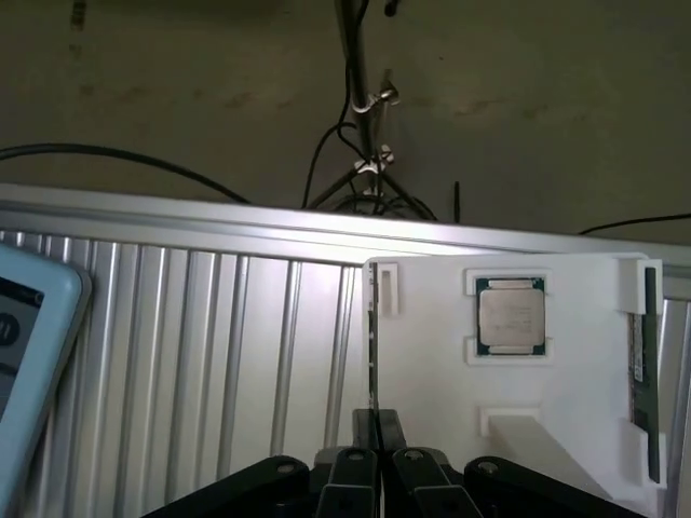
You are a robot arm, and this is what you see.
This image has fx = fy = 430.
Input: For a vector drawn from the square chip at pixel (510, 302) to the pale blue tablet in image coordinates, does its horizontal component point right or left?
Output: left
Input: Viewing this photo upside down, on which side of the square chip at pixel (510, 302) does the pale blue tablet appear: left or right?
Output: right
